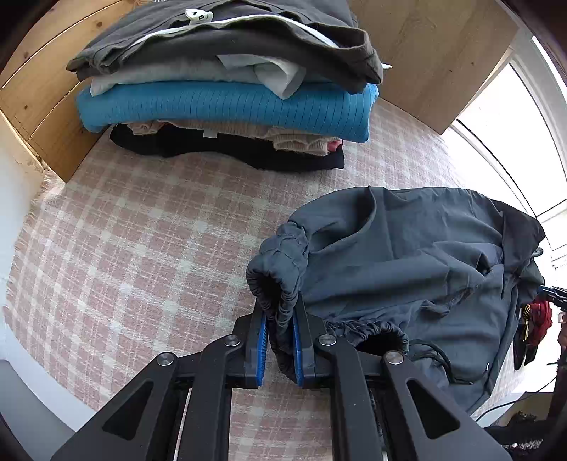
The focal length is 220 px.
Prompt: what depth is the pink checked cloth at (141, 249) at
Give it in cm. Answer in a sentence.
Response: From the lens, the pink checked cloth at (141, 249) is about 16.7 cm away.

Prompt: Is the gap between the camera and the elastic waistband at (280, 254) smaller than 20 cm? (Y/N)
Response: Y

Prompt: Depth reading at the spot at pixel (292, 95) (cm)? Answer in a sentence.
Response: The spot at pixel (292, 95) appears at a camera distance of 12.1 cm.

